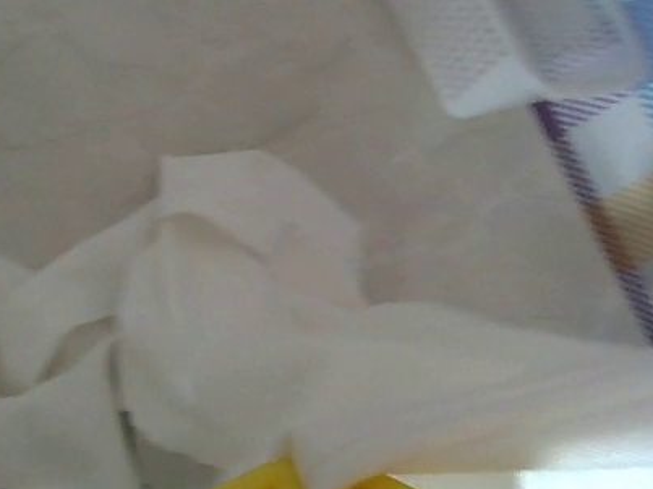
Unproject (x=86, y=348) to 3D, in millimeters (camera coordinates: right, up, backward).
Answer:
(-109, -48, -286)

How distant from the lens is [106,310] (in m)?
0.30

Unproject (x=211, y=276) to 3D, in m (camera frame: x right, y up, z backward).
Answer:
(-0.060, -0.017, -0.330)

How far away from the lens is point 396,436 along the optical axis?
88 mm

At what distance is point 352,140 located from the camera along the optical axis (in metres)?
0.51

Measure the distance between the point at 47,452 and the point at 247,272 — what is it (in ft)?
0.42

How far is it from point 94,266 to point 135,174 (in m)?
0.08

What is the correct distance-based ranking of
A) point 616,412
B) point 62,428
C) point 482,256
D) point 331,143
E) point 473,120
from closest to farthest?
point 616,412
point 62,428
point 331,143
point 482,256
point 473,120

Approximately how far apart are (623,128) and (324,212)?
0.46 metres

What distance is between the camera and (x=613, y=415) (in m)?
0.09

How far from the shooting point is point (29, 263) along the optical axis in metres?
0.32

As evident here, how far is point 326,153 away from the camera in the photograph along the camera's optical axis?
0.48 meters

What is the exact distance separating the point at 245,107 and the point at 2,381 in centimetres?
25.4

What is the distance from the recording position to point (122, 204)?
36.5cm

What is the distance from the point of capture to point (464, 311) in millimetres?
507

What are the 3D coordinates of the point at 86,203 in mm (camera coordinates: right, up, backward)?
(-135, 23, -353)

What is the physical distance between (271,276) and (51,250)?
0.12 m

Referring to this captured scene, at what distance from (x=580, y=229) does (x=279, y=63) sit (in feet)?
1.21

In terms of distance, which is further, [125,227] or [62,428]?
[125,227]

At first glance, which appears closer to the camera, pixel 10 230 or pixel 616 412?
pixel 616 412

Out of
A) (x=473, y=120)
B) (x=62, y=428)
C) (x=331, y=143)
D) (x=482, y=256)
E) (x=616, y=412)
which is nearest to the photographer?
(x=616, y=412)

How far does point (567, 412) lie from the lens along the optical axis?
0.09 m

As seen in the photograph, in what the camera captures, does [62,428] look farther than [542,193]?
No
